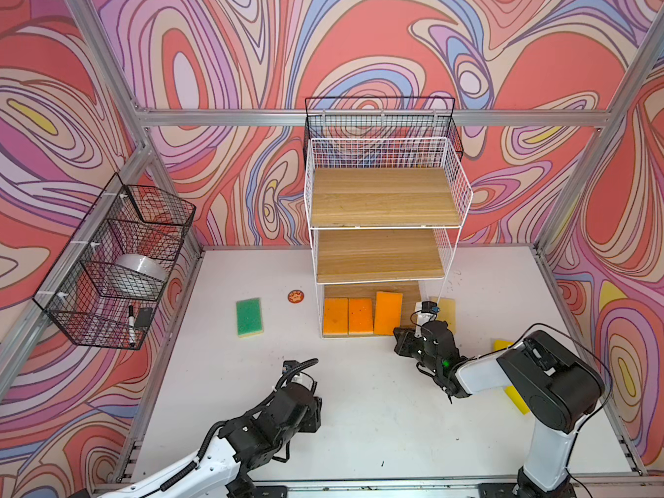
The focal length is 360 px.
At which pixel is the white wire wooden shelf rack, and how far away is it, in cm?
(387, 215), 71.7 cm
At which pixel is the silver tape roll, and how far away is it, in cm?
(140, 268), 74.4 cm
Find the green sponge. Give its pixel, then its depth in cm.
(249, 321), 102.2 cm
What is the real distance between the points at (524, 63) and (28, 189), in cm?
105.6
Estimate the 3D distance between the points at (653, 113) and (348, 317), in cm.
87.2
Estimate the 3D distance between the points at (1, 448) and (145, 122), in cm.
74.3
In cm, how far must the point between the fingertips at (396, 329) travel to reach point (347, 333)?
13.5
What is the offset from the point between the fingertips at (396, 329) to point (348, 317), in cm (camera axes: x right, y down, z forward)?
-13.2, -2.7, 3.5
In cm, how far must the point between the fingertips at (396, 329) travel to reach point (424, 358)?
16.4
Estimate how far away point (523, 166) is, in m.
1.06
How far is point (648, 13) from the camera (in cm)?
78.3
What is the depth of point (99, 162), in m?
0.80
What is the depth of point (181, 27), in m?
0.79
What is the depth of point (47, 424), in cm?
65.3
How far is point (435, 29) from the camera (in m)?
0.81
